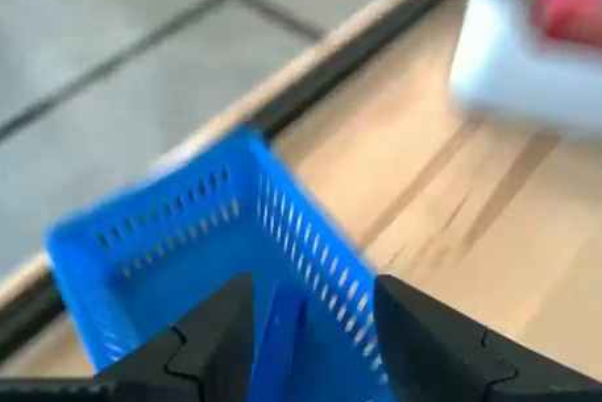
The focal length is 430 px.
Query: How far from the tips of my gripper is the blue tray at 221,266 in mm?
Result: About 156 mm straight-line.
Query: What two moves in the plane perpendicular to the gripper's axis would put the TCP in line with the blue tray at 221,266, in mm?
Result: Move the gripper 43 mm left and 57 mm down.
